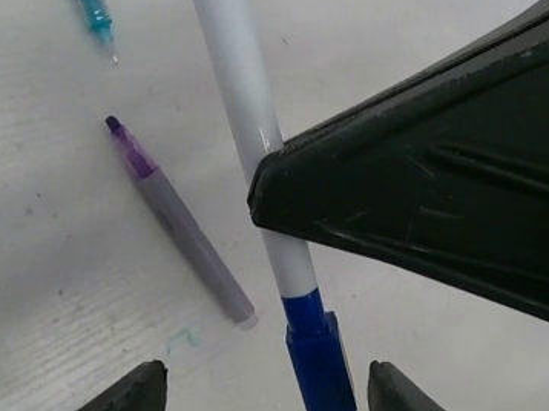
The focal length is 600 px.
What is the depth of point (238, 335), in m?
0.270
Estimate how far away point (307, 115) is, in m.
0.295
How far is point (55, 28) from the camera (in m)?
0.214
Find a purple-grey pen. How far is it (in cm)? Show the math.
Location: (167, 207)
Opposite edges: (107, 117), (248, 327)
Apparent span = sqrt((248 - 107)^2 + (327 - 117)^2) = 253 px
Real span: about 10.8 cm
Depth = focal length * real span / apparent span = 600 * 10.8 / 253 = 25.6 cm
